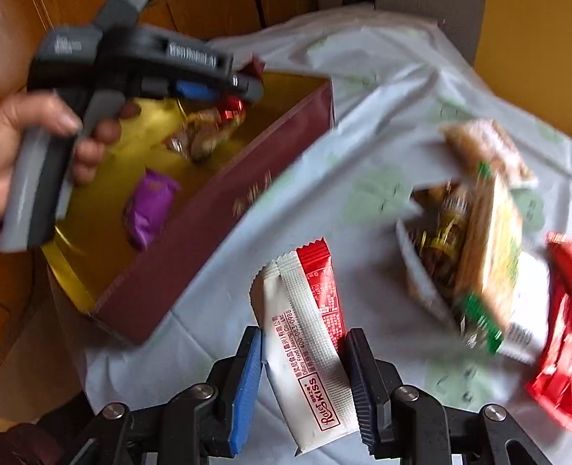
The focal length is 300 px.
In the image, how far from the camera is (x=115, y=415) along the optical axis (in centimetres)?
6.2

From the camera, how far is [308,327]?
4.54 inches

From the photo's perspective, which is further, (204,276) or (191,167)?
(191,167)

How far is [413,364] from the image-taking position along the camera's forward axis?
0.145 m

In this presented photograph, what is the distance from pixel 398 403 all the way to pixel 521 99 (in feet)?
3.009

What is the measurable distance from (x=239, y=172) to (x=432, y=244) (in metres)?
0.128

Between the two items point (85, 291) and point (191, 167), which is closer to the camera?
point (85, 291)

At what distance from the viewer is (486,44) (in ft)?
1.895

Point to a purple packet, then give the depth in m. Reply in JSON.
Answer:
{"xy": [150, 207], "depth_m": 0.209}

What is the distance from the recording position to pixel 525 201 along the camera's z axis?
0.649 feet

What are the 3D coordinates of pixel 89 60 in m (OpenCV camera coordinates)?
(-0.104, -0.093, 0.113)

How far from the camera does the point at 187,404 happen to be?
0.071 metres

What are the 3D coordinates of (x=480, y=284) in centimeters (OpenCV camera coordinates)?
(9.1, 2.3, 11.8)

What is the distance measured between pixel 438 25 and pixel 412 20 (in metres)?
0.129

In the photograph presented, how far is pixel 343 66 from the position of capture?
378 mm

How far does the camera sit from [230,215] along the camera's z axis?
208mm

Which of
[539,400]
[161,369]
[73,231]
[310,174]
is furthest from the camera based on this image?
[73,231]

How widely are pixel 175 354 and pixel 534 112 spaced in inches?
37.78
